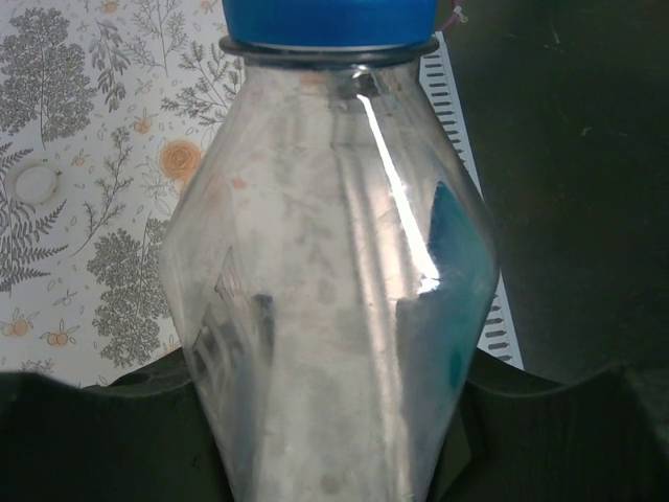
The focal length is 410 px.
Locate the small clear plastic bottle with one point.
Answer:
(335, 293)

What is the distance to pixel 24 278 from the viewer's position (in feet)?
1.16

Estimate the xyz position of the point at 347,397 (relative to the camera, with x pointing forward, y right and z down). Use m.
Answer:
(0.058, 0.002, 0.021)

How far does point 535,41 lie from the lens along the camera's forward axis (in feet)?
1.45

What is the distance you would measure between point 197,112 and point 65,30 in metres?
0.17

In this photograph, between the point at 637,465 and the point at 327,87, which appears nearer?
the point at 637,465

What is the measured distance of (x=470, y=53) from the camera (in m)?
0.43

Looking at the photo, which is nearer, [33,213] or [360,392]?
[360,392]

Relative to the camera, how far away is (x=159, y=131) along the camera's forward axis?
39.3 cm

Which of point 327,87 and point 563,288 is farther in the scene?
point 563,288

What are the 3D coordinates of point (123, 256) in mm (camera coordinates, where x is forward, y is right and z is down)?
(362, -184, 4)

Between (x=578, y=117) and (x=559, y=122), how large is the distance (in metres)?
0.02

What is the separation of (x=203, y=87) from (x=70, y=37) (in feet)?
0.49

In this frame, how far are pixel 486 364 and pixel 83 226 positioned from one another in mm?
384

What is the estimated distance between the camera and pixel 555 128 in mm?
416

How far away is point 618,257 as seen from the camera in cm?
38.5

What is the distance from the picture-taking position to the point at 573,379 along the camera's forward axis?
1.168 ft

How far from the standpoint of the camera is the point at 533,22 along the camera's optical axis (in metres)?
0.45
